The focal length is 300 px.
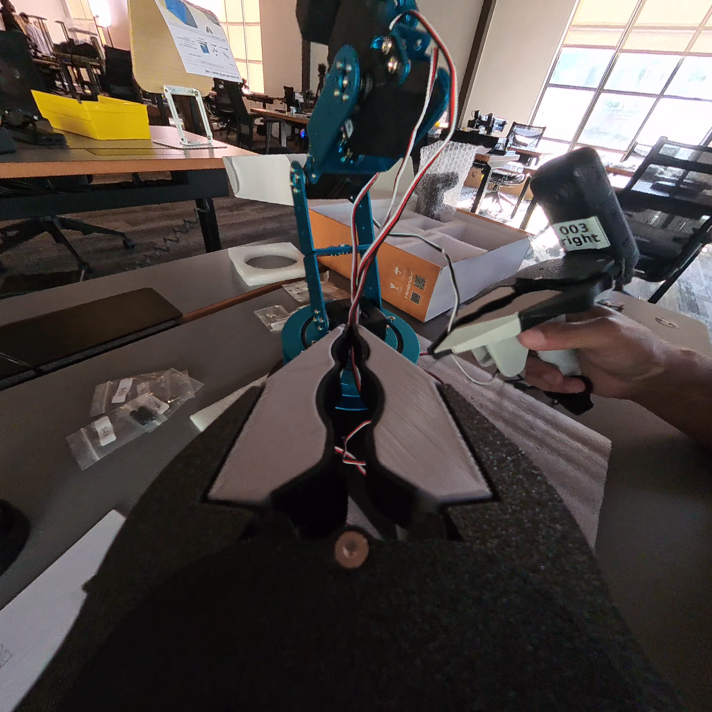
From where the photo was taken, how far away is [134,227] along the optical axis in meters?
2.298

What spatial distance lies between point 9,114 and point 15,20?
20.213 feet

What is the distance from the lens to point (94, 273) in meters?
1.723

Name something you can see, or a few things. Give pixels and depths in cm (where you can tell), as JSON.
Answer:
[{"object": "blue metal robot arm kit", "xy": [339, 127], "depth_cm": 15.8}, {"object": "white foam ring", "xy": [269, 262]}]

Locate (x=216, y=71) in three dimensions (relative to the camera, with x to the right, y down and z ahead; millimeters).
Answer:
(-462, -940, 988)

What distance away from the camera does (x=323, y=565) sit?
4.9 cm

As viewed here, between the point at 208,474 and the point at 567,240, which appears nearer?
the point at 208,474

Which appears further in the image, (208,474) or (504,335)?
(504,335)

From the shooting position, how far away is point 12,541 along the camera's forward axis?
0.600 ft

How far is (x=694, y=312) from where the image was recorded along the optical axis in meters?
2.393

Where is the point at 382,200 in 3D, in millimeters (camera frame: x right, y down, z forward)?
(56, -334, 640)

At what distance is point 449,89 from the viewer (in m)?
0.158

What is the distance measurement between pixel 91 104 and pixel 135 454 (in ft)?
4.316

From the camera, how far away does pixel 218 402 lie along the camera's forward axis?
0.935 ft

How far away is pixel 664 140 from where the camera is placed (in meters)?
1.474

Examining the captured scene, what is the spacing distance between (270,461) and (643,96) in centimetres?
683.4

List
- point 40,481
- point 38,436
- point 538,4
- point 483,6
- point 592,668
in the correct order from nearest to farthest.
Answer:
point 592,668 < point 40,481 < point 38,436 < point 538,4 < point 483,6

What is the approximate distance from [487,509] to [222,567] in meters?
0.051
